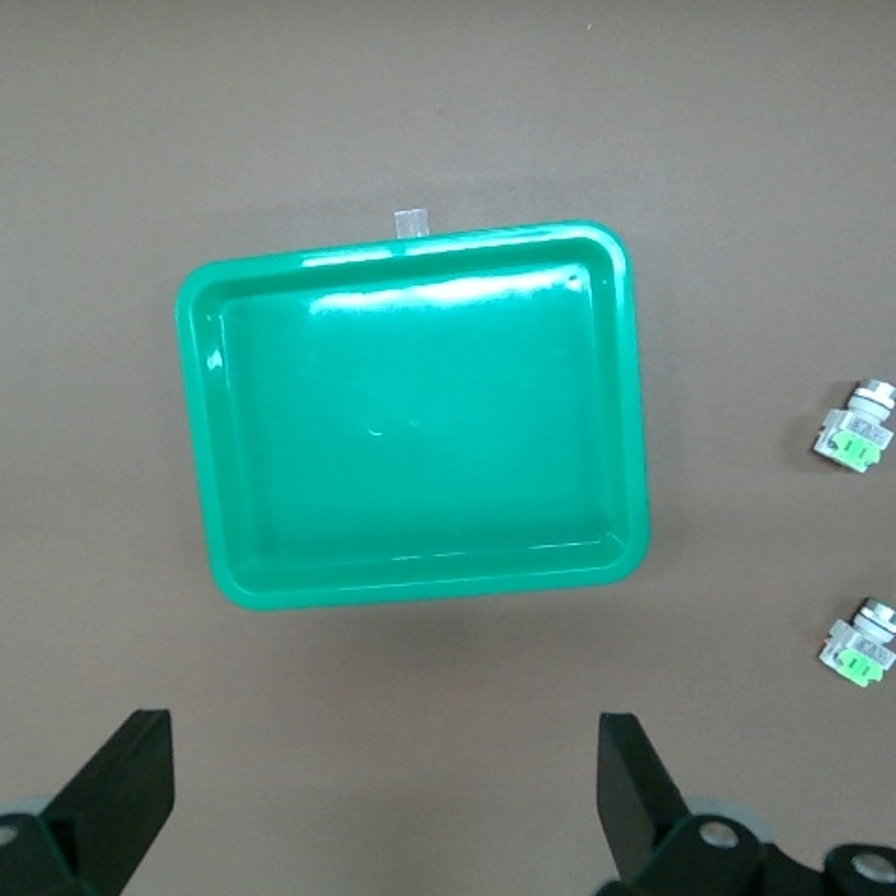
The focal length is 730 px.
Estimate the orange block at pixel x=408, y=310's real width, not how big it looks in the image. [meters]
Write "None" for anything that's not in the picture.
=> None
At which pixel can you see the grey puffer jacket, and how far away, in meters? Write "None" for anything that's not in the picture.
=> None
